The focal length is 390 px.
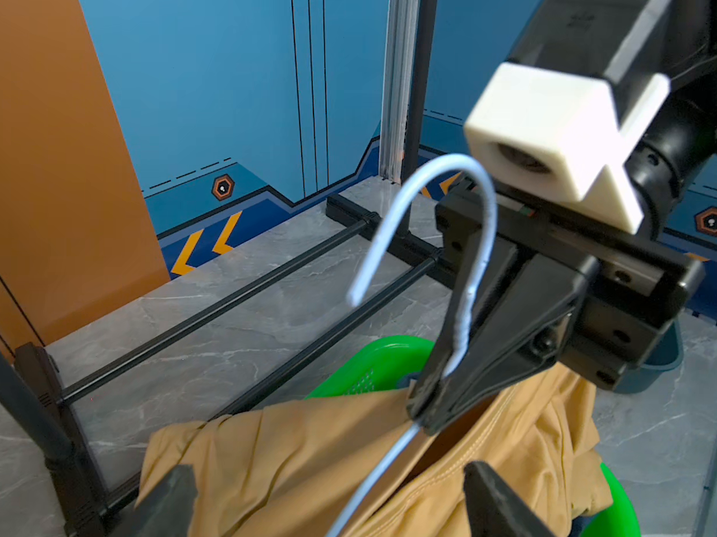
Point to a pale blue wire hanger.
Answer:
(488, 227)

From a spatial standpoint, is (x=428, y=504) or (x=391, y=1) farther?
(x=391, y=1)

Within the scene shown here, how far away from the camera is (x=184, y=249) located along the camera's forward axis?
66.9 centimetres

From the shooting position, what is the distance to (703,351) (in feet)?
1.906

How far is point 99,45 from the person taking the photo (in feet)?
1.505

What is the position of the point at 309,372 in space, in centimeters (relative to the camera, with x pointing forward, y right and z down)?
(52.3, -6.9, 13.2)

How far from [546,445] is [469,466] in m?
0.256

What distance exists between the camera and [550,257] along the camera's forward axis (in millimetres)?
162

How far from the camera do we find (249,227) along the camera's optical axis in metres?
0.753

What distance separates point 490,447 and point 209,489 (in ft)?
0.690

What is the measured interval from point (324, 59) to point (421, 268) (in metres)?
0.420

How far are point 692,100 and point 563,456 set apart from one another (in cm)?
24.8

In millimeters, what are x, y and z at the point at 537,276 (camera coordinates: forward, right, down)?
(159, 70, 3)

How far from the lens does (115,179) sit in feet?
1.751

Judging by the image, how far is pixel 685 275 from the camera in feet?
0.485

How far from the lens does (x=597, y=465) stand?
336 millimetres

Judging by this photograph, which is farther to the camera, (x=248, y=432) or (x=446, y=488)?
(x=248, y=432)

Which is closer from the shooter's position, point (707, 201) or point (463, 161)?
point (463, 161)
